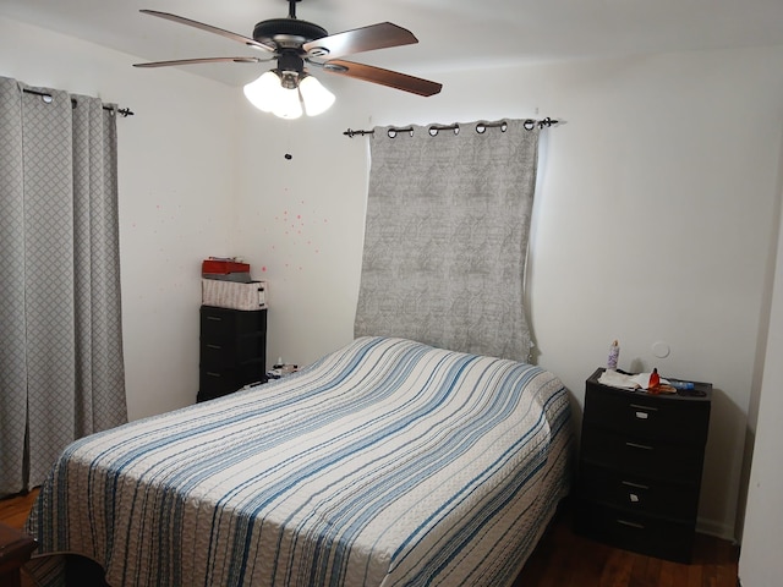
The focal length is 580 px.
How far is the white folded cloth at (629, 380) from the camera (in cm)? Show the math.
Edge pixels: (598, 378), (670, 384)
True size ≈ 33.7 cm
Apparent size = √((670 − 598)² + (384 − 378)²) = 72 px
Depth = focal length × true size / apparent size = 580 × 33.7 / 72 = 271.5 cm
